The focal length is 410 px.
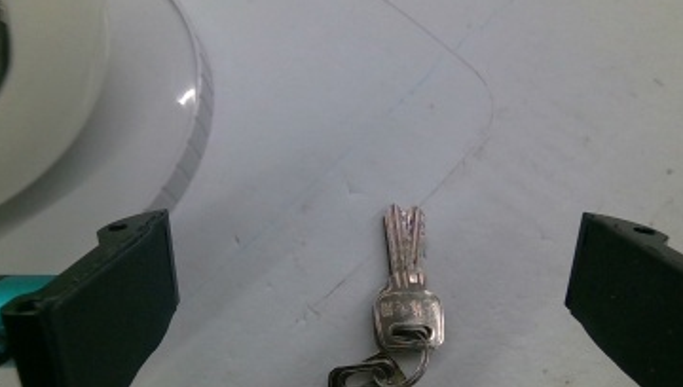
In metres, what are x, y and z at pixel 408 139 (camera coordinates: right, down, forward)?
(0.028, -0.023, 0.175)

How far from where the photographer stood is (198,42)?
18.9 cm

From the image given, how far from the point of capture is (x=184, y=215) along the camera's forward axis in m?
0.159

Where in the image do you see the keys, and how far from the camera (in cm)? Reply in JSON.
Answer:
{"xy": [403, 310], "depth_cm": 14.1}

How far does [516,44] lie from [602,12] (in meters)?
0.050

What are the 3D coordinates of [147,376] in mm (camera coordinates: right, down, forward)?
(-67, 63, 137)

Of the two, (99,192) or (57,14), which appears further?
(99,192)

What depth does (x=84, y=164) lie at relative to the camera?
151 mm

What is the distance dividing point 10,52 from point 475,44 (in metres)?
0.176

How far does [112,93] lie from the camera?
0.162 meters

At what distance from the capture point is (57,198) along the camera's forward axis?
0.146 metres

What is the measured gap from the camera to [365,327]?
147mm

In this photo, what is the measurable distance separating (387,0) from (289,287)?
145mm

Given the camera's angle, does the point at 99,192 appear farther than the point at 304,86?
No

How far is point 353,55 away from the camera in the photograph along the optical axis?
19.0cm

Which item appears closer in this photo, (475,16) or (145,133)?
(145,133)

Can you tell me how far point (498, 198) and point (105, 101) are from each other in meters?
0.161

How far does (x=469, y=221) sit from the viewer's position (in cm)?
16.3
